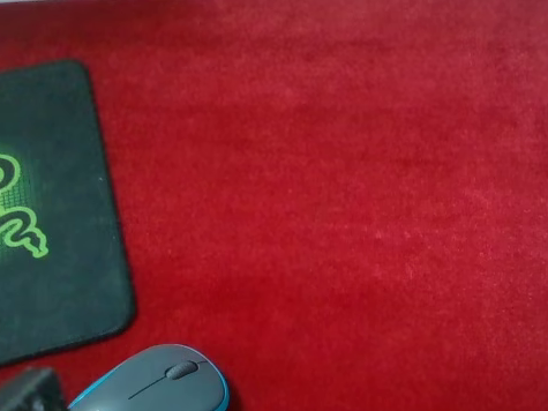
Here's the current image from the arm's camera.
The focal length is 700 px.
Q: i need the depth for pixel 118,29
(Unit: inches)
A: Approx. 24.6 inches
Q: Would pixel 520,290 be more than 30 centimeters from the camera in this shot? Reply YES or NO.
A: YES
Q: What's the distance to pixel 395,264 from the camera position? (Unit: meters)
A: Approx. 0.439 meters
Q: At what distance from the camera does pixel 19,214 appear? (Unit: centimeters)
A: Approx. 48.3 centimeters
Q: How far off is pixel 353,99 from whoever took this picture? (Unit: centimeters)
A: Approx. 54.7 centimeters
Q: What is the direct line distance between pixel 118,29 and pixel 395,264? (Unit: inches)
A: Approx. 13.3 inches
